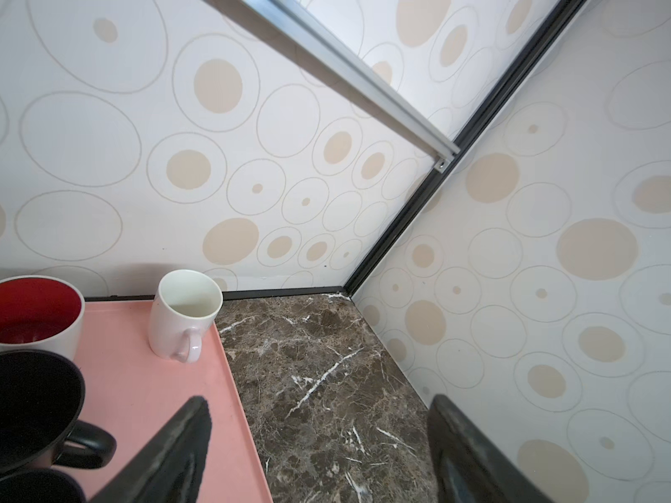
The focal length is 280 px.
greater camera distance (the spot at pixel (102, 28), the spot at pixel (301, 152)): The spot at pixel (301, 152)
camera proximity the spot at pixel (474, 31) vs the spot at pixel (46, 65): The spot at pixel (46, 65)
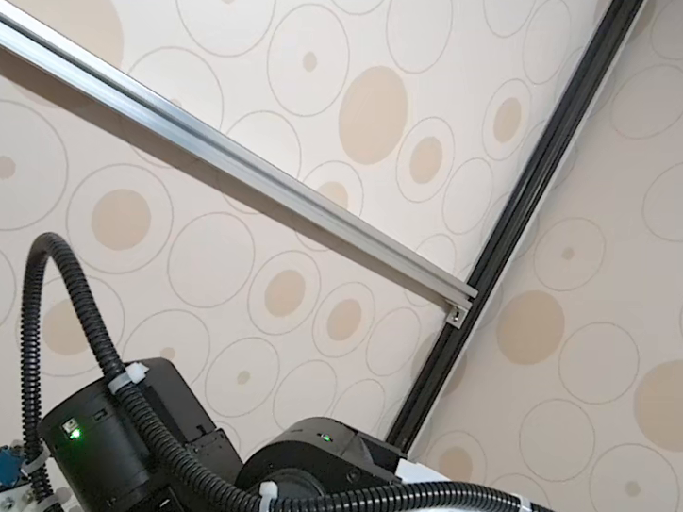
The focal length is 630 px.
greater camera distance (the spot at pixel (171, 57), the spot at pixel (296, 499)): The spot at pixel (171, 57)
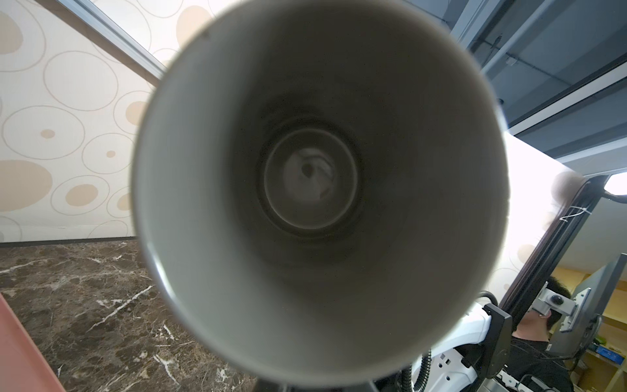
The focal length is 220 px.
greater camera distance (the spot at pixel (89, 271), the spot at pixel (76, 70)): The spot at pixel (89, 271)
